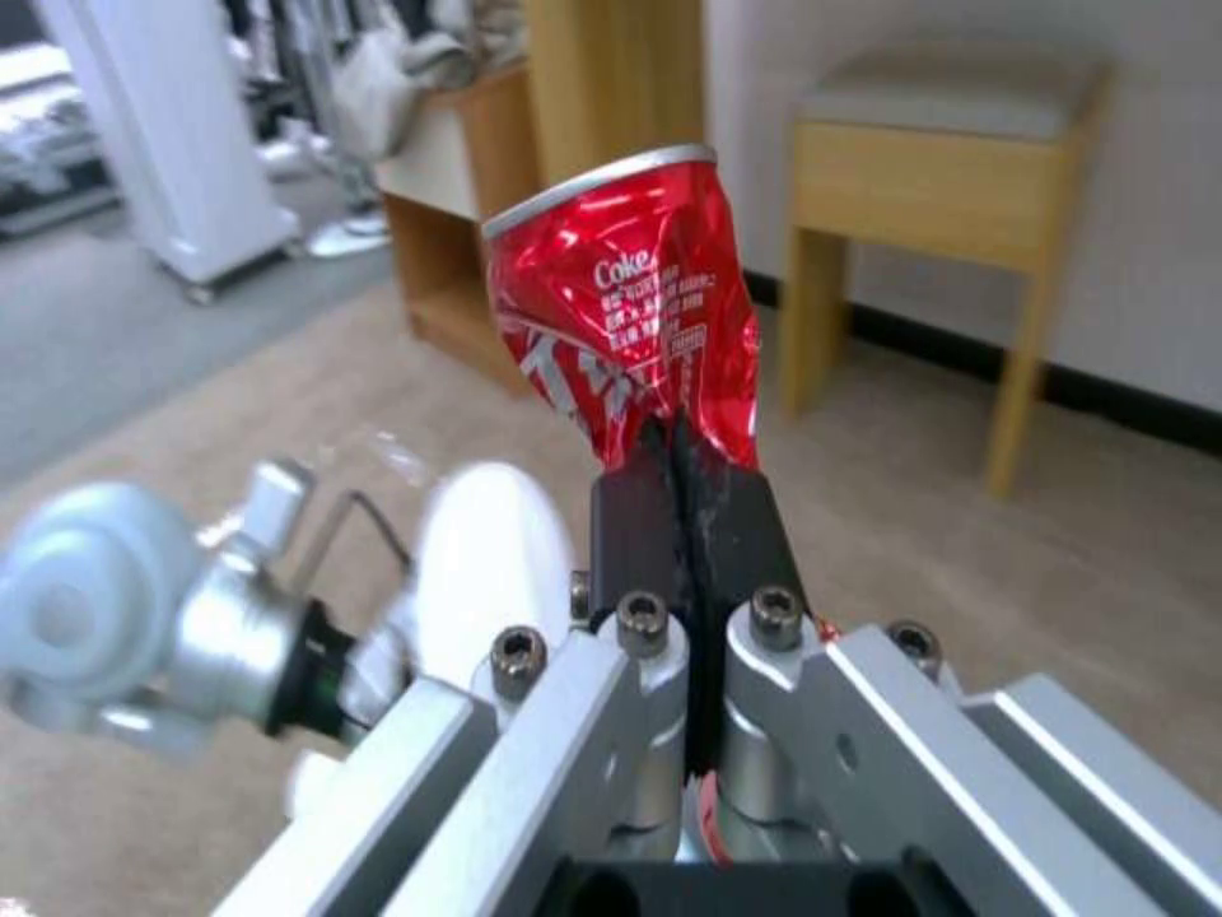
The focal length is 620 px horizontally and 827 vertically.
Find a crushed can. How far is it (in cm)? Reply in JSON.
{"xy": [625, 326], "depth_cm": 11.9}
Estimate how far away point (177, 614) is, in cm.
35.3
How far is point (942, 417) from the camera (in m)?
1.025
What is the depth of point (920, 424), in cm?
101.9
